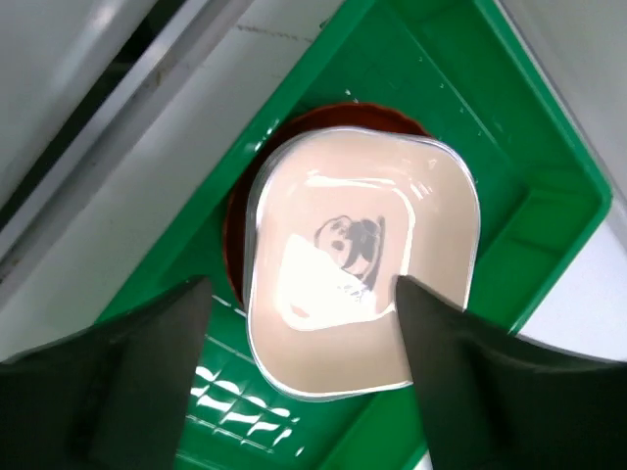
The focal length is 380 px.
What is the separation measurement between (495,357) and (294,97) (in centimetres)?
15.6

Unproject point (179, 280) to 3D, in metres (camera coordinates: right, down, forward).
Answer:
(-0.089, 0.026, 0.248)

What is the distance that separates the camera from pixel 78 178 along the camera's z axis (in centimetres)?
24.5

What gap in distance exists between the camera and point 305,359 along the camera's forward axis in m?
0.226

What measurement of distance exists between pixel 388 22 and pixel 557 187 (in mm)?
185

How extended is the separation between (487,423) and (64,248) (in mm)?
240

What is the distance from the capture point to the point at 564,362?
0.063 meters

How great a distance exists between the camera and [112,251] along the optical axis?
0.769 feet

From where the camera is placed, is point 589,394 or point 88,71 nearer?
point 589,394

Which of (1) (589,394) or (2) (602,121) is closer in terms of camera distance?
(1) (589,394)

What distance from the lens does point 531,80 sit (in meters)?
0.235

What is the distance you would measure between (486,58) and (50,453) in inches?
10.88

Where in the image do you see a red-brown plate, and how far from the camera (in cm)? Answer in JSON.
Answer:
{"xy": [338, 113], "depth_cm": 24.0}

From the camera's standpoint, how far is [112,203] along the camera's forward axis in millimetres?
228

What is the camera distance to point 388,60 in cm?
26.0

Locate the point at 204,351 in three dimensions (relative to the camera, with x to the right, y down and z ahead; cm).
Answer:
(-7.8, 7.7, 26.8)

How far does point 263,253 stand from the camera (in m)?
0.209
